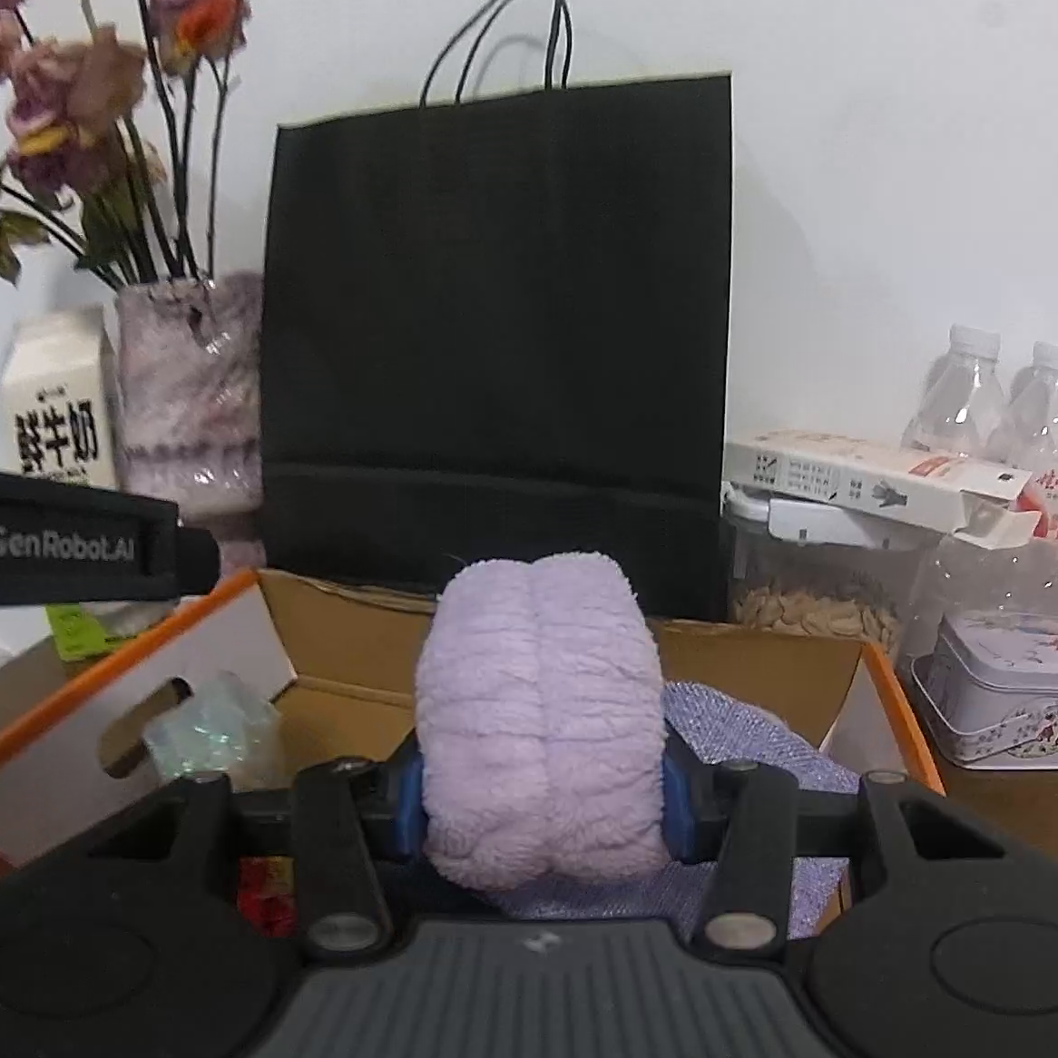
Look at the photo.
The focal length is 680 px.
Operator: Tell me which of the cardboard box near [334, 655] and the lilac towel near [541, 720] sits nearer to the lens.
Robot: lilac towel
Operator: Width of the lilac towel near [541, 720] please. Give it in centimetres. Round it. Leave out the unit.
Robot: 4
